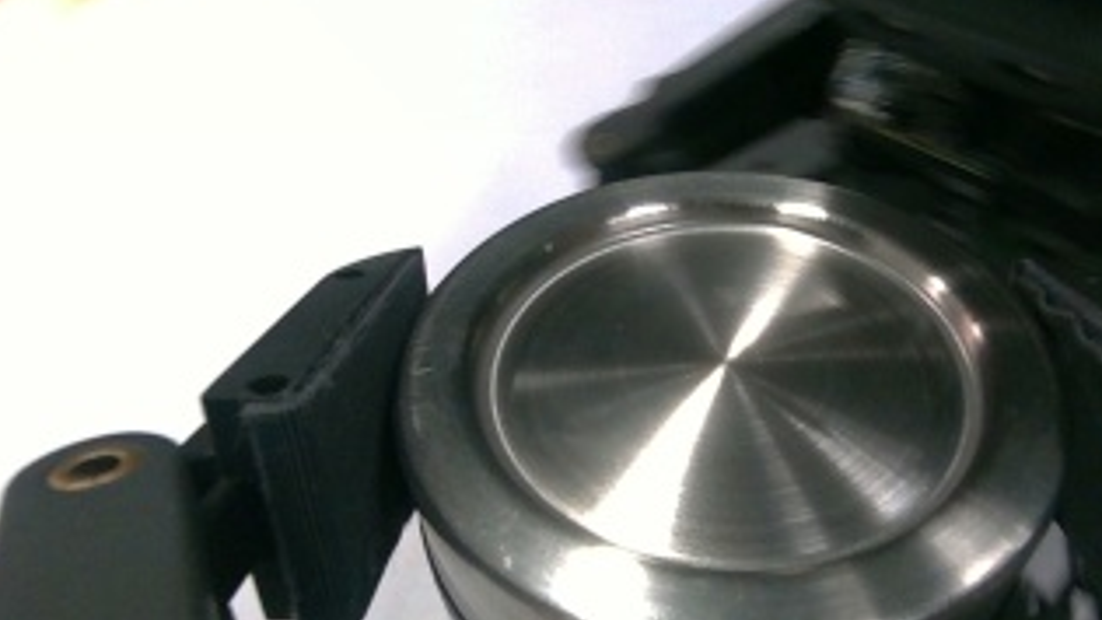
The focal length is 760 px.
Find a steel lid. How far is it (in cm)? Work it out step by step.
Location: (725, 394)
Edge pixels: (411, 460), (1058, 460)
Size in the image = 1058 - 411 = 647 px
Actual size ≈ 6.8 cm
Depth = focal length × actual size / size in the image = 760 × 6.8 / 647 = 8.0 cm
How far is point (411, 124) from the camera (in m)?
0.344
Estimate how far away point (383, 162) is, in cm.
32.7
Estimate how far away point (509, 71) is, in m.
0.367
